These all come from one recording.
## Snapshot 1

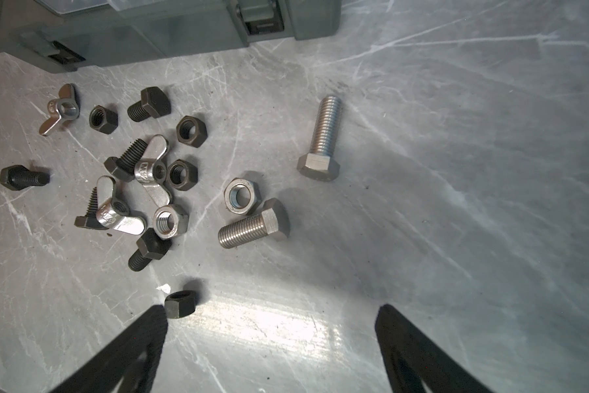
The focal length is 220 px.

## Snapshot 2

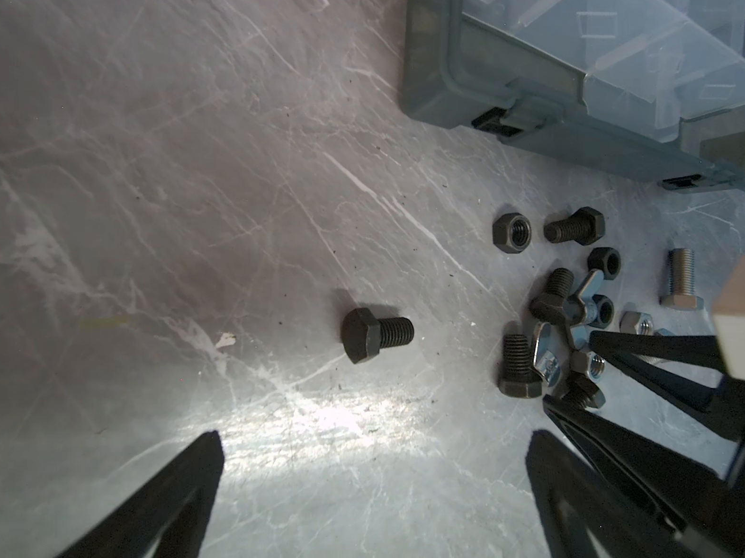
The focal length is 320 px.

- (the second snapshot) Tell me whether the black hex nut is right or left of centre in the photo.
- Right.
